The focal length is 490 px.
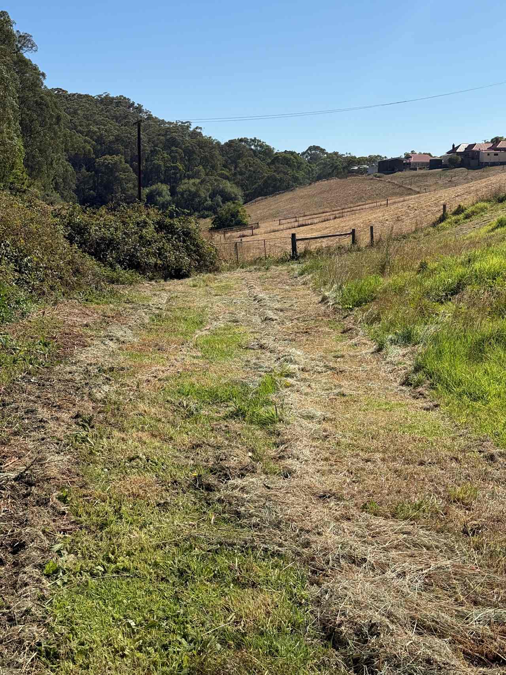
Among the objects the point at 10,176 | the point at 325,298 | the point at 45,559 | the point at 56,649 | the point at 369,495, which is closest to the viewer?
the point at 56,649

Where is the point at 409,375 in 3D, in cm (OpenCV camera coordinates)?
(205, 50, 641)

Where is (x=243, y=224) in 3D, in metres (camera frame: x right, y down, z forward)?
(-1.19, -13.85, 60.31)

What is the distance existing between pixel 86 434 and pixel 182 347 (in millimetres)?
3607

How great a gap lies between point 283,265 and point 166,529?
17.2 meters

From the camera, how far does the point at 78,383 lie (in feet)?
20.9

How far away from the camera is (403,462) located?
176 inches

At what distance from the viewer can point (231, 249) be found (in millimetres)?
24281

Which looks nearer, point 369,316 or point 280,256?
point 369,316

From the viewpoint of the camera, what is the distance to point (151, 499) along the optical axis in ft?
13.0

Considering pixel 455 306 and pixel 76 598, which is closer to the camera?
pixel 76 598

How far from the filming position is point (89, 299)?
1166 centimetres

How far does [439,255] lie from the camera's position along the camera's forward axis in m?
12.1

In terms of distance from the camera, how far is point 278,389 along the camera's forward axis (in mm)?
6305

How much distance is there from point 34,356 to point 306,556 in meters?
5.20

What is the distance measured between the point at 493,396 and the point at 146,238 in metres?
14.4

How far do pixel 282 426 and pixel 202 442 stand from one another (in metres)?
0.90

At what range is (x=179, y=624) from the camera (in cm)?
278

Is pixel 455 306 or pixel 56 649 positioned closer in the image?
pixel 56 649

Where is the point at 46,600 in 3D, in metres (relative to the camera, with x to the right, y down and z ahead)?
(-1.22, 1.56, 2.90)

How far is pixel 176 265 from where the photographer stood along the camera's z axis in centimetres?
1808

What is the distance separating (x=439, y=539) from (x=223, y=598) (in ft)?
5.05

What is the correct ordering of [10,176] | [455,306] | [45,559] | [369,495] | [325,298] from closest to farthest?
[45,559], [369,495], [455,306], [325,298], [10,176]
